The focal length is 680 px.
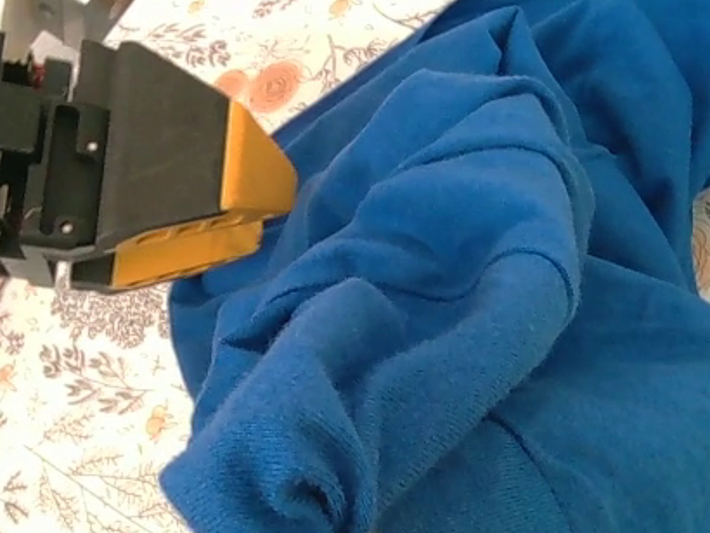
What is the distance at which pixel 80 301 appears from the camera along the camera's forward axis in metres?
0.433

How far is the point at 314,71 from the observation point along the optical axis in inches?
16.94

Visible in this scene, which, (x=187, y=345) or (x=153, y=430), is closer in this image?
(x=187, y=345)

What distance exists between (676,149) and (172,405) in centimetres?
26.6

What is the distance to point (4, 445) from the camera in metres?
0.406

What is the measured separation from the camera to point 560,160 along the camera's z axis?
0.477 feet

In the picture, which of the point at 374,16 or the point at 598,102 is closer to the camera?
the point at 598,102

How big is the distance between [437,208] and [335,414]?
67mm

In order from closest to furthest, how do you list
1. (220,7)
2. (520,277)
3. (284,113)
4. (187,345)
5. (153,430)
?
(520,277) < (187,345) < (153,430) < (284,113) < (220,7)

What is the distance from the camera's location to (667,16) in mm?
278

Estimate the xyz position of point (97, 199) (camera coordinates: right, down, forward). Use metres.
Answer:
(-0.074, -0.019, 0.196)

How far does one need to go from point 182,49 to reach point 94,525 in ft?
1.109

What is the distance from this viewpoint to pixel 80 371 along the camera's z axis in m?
0.404

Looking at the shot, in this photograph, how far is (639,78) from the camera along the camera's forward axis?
272 mm

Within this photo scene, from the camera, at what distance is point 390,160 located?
0.626 ft

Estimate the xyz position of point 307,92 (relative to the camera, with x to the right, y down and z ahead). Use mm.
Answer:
(-29, -105, 423)

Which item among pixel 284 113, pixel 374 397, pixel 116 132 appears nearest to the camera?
pixel 374 397

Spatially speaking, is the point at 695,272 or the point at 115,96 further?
the point at 695,272

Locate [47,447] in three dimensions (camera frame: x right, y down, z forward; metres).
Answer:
(-0.182, 0.107, 0.388)

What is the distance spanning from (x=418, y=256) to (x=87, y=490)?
303 mm

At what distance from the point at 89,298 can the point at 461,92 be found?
0.326 metres

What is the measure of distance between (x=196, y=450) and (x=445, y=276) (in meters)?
0.071

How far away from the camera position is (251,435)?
71 millimetres
